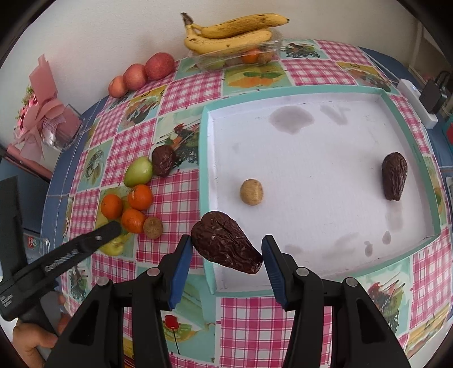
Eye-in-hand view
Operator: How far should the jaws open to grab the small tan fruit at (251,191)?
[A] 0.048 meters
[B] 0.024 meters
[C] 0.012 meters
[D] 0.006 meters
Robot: [B]
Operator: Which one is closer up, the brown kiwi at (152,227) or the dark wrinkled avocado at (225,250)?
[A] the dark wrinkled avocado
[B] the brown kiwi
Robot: [A]
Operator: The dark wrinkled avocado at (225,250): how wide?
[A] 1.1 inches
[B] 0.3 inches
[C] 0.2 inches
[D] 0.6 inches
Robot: [A]
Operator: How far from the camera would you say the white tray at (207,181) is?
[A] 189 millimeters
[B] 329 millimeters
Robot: [A]
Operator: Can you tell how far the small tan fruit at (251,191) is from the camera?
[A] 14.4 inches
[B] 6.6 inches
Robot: [B]
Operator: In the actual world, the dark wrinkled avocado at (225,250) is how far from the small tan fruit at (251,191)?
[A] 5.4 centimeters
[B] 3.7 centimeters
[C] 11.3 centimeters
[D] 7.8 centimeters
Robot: [D]
